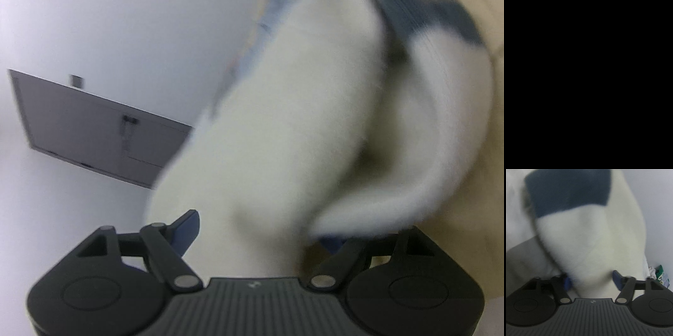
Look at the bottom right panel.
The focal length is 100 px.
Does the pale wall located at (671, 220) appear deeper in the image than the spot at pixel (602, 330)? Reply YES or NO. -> YES.
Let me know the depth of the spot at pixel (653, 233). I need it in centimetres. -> 76.2
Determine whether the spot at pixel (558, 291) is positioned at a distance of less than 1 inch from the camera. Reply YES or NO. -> NO.
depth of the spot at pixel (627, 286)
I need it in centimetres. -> 7.8
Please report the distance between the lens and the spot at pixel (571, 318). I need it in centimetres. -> 4.5
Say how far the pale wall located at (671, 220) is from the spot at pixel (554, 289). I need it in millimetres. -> 1041
